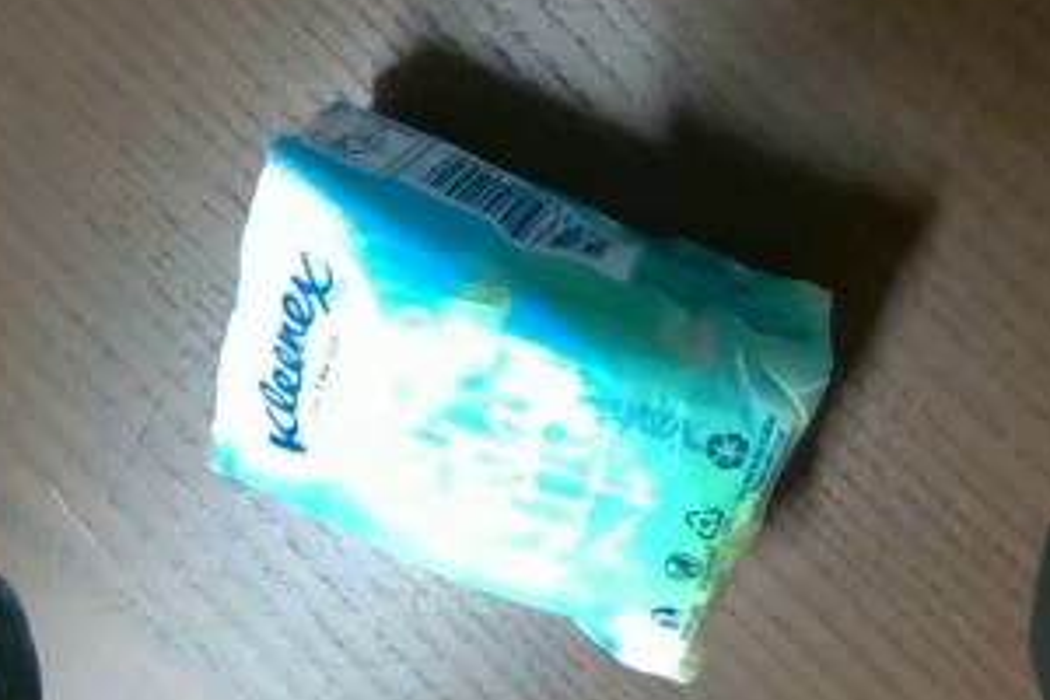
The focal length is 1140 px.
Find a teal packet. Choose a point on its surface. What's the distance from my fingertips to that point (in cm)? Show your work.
Where the fingertips would meet: pixel (498, 649), depth: about 9.5 cm
Teal packet: pixel (523, 379), depth: about 13.2 cm
Ahead = object depth - fingertip depth = 13.2 - 9.5 = 3.7 cm
Right of the fingertips: about 0.3 cm
Down from the fingertips: about -1.8 cm
Total distance = sqrt(ahead^2 + right^2 + down^2) = sqrt(3.7^2 + 0.3^2 + (-1.8)^2) = 4.1 cm
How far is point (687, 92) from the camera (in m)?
0.150
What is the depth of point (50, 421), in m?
0.208
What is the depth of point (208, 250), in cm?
18.4
